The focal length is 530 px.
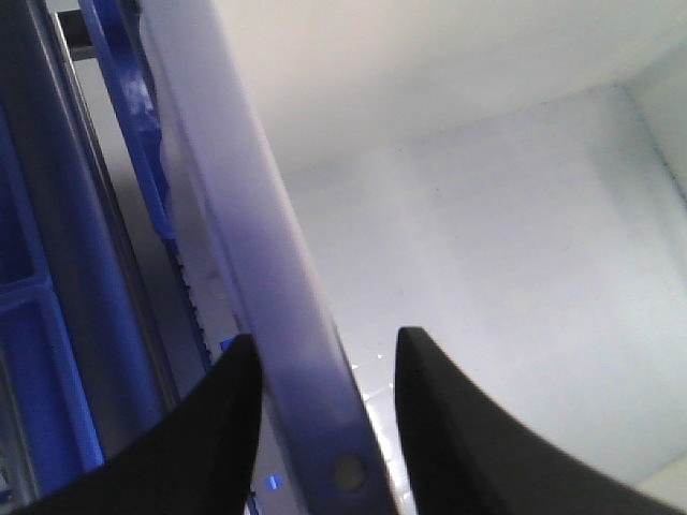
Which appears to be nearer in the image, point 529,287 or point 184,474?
point 184,474

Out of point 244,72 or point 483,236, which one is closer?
point 244,72

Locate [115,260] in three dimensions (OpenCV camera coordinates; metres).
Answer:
(-0.113, 0.013, 0.281)

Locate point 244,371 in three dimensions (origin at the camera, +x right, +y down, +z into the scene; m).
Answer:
(-0.015, 0.025, 0.096)

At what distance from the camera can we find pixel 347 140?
12.20 inches

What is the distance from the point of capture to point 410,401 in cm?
10.5

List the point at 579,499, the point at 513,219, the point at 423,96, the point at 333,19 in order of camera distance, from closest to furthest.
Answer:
the point at 579,499 < the point at 333,19 < the point at 423,96 < the point at 513,219

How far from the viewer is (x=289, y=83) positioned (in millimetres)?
227

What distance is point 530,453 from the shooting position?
0.235 feet

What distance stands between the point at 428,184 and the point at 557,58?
105 millimetres

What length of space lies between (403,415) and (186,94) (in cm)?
8.1

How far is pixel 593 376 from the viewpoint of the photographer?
33.2 cm

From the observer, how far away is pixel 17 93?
30.3 cm

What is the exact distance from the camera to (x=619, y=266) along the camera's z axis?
0.363 m

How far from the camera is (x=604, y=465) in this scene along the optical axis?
31.7 cm

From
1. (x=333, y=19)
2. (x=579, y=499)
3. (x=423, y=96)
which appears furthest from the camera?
(x=423, y=96)

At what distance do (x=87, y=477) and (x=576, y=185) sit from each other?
36.9cm

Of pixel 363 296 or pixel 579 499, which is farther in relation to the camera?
pixel 363 296

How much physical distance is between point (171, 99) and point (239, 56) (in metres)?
0.095

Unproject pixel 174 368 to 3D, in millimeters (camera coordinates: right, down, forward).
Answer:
(-90, 77, 308)

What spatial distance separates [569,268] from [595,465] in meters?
0.119

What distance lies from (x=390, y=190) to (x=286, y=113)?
10.3cm

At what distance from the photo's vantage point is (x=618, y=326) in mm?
351
